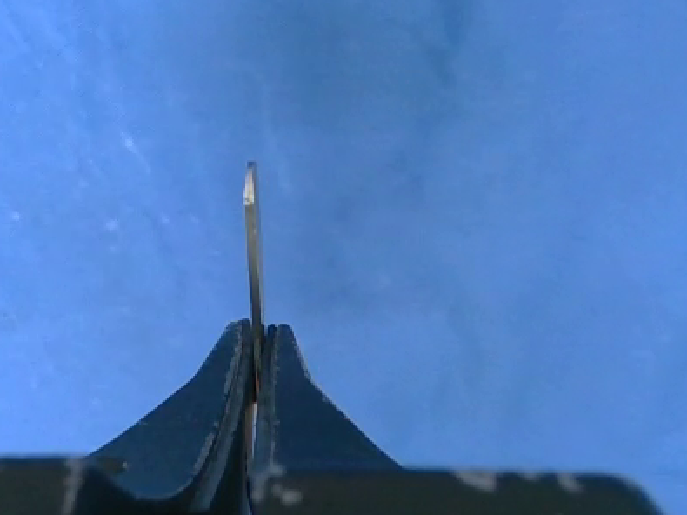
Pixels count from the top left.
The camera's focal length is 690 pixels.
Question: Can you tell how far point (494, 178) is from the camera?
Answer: 0.202 m

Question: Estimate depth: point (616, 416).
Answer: 0.252 m

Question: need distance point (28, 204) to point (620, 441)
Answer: 0.221 m

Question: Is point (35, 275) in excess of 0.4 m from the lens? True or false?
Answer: False

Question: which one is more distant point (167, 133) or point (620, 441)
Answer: Point (620, 441)

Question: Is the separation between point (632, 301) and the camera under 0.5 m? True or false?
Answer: True

